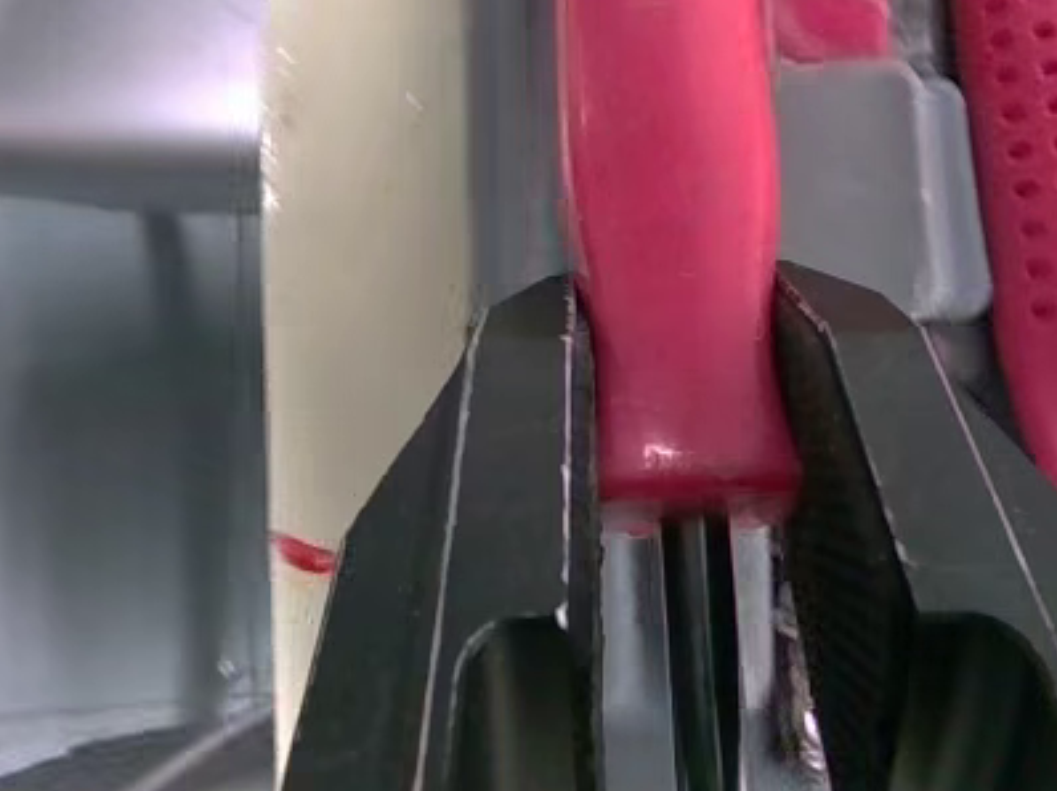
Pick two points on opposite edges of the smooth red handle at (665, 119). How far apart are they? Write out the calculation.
Physical size ≈ 1.9 cm
Edge pixels: (560, 127), (772, 112)
Size in the image = √((772 - 560)² + (127 - 112)²) = 213 px
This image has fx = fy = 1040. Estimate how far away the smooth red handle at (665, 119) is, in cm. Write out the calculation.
Distance from the camera = focal length · physical size / size in the image = 1040 · 1.9 / 213 = 9.3 cm
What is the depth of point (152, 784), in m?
0.250
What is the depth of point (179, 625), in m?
0.770
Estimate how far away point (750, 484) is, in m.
0.077
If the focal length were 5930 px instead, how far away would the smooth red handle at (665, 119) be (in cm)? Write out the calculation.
Distance from the camera = focal length · physical size / size in the image = 5930 · 1.9 / 213 = 52.9 cm
